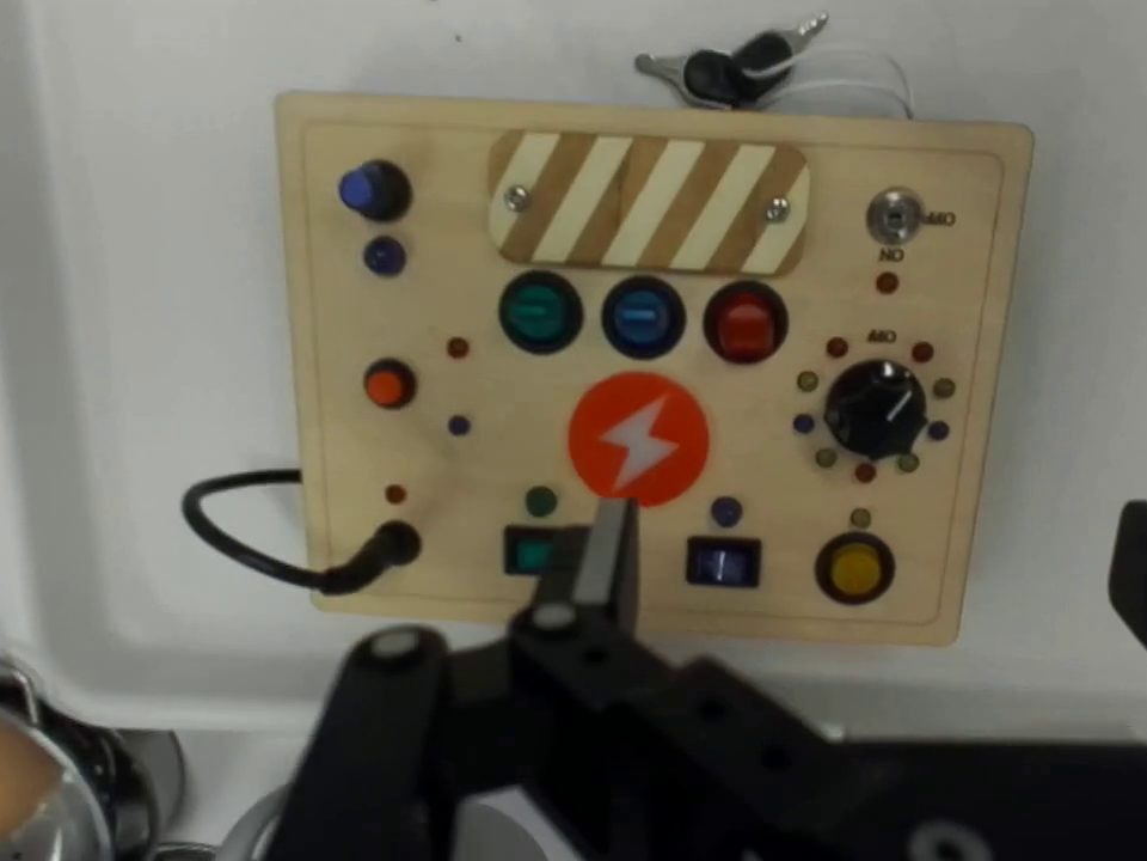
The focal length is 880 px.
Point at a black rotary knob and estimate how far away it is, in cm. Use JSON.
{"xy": [877, 410], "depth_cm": 22.2}
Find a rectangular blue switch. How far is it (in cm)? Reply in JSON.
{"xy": [724, 562], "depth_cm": 24.9}
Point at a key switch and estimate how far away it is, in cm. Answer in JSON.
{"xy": [896, 215], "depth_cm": 22.3}
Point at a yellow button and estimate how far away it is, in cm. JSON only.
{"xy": [856, 571], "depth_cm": 24.6}
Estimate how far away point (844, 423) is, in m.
0.227
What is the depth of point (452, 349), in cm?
23.9
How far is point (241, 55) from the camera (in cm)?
25.2
